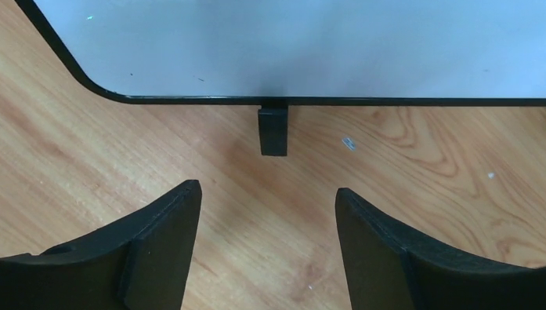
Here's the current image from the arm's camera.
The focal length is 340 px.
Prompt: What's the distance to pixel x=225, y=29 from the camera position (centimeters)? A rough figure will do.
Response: 12 cm

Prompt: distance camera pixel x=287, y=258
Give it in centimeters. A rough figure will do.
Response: 19 cm

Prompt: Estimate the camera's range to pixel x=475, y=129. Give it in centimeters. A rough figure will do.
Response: 19 cm

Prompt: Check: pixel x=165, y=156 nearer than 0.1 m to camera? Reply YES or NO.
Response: NO

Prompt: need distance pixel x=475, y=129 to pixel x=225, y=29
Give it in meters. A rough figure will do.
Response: 0.15 m

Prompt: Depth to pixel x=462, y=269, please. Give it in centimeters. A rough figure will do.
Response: 6 cm

